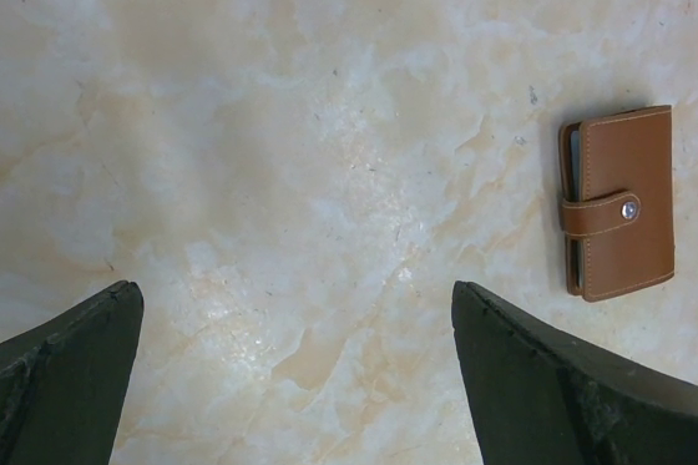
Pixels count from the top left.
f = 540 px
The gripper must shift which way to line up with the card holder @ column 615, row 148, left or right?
Right

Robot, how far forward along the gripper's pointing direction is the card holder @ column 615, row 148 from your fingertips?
About 14.0 centimetres

